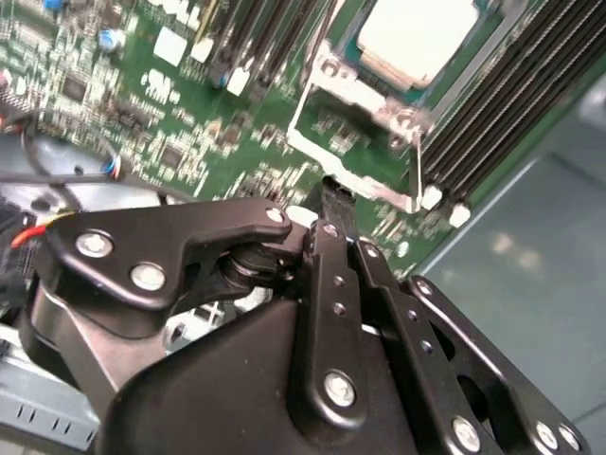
Q: Report the depth value at the surface at <466, 422>. [cm] Roughly is fine. Return JSON.
A: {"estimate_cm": 7}
Q: Are the camera and the thin bare-metal locking lever near <419, 170> separated by more than 29 cm? Return JSON.
A: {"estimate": false}
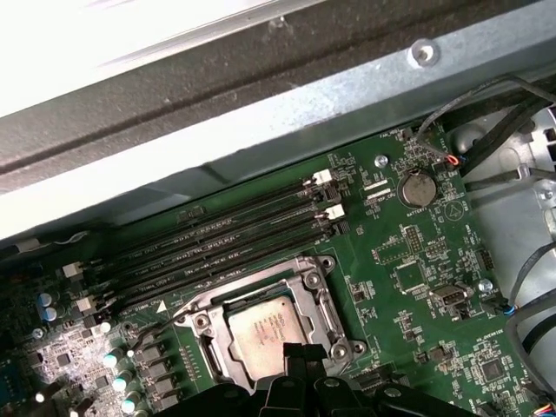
Q: Report the depth value at the cpu near <266, 334>. [cm] Roughly is fine. Return JSON.
A: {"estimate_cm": 20}
Q: Are the camera and the surface at <381, 248> separated by more than 40 cm? Return JSON.
A: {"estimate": false}
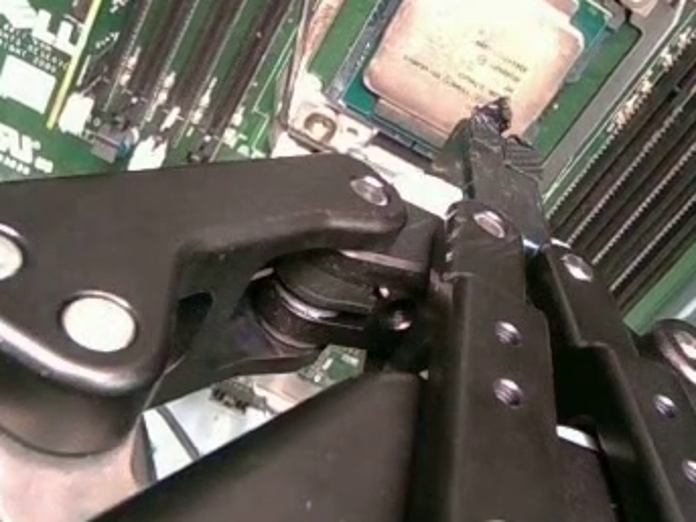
Q: Report the depth value at the cpu near <479, 39>. [cm] Roughly is fine. Return JSON.
A: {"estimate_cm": 18}
Q: Are the camera and the surface at <398, 496> separated by more than 3 cm? Return JSON.
A: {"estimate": true}
